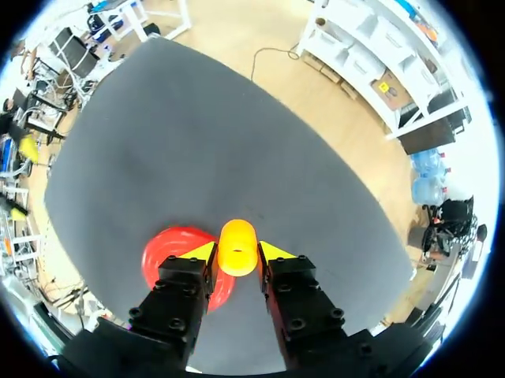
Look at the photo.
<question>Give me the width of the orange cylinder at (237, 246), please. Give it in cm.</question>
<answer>Roughly 2.6 cm.</answer>
